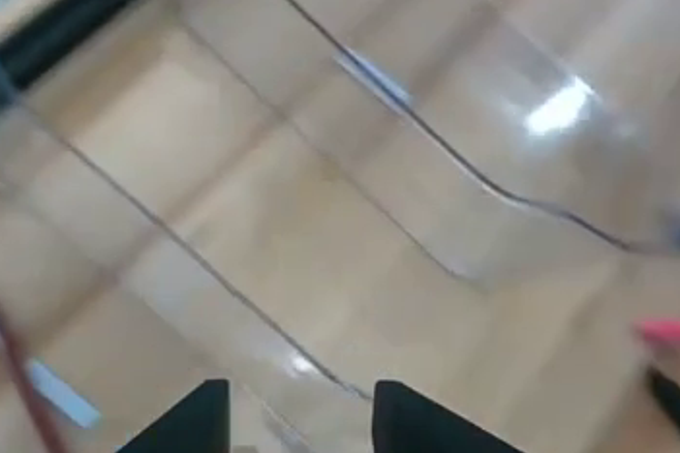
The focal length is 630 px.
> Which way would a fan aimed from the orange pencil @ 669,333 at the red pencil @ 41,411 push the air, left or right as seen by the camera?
left
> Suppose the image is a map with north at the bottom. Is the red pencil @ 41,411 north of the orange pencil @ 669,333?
yes
